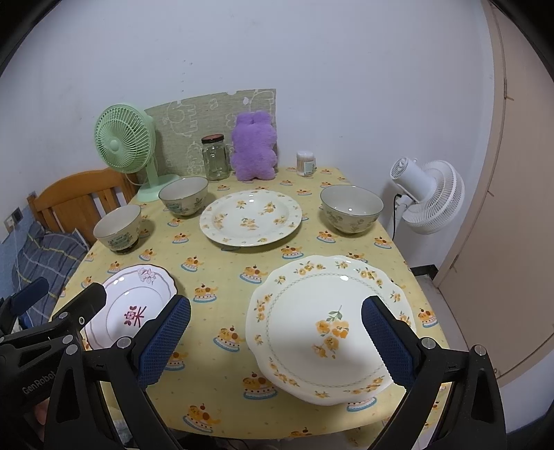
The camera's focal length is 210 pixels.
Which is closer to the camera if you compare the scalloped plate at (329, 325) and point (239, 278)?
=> the scalloped plate at (329, 325)
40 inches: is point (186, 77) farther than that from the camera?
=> no
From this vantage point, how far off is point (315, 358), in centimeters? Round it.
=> 22 centimeters
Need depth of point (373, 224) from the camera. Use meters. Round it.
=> 0.44 meters
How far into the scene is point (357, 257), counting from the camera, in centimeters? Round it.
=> 36 centimeters
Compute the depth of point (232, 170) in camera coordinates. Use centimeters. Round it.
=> 70 centimeters
